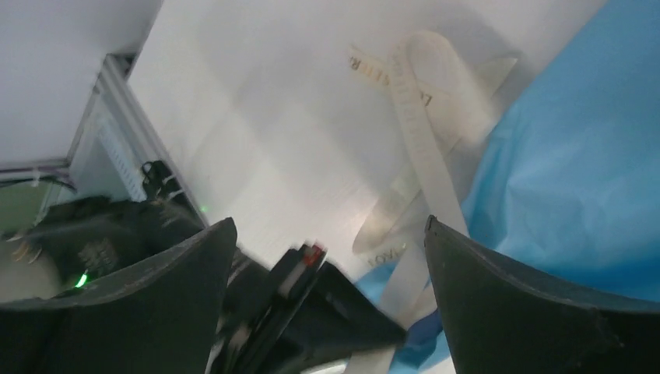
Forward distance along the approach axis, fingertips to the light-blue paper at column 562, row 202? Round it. 4 cm from the fingertips.
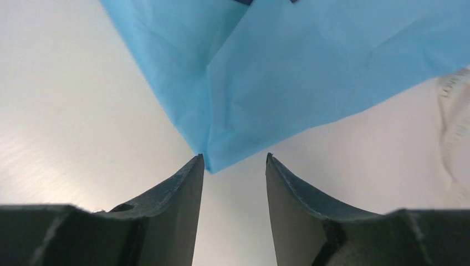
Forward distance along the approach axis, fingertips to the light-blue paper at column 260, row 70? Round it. 10 cm from the fingertips.
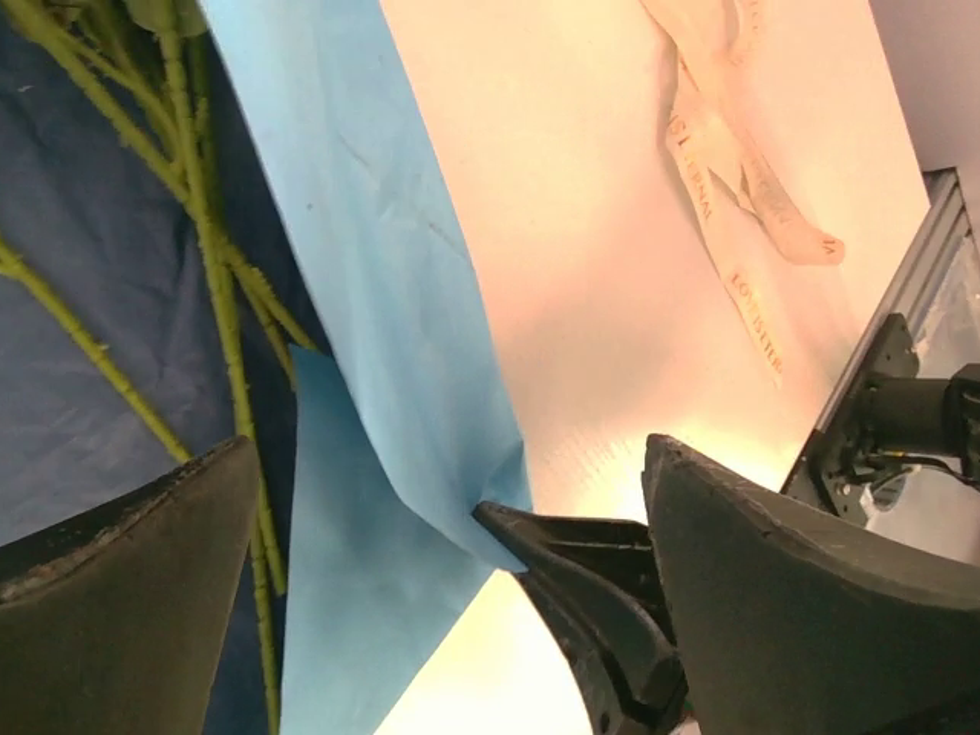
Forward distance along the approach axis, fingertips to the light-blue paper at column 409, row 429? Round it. 8 cm from the fingertips.
